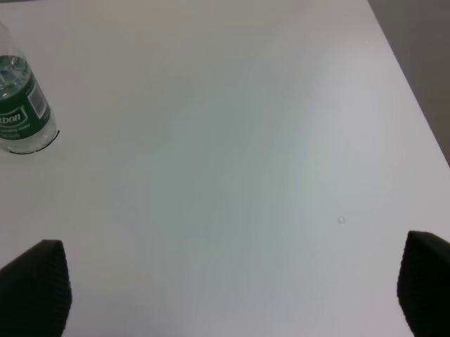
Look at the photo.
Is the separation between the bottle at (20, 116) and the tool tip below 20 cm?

No.

